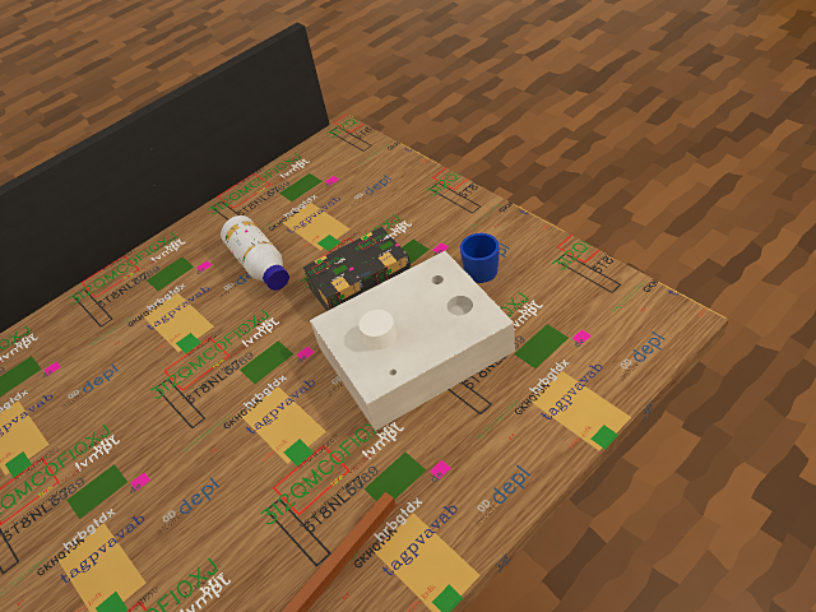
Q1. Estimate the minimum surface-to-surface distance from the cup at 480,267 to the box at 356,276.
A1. 2.5 in

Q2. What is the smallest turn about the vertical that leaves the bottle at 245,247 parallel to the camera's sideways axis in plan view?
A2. 56°

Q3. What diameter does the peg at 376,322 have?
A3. 1.5 in

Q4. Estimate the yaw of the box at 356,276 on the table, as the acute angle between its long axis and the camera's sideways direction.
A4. 31°

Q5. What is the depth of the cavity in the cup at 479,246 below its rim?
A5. 1.6 in

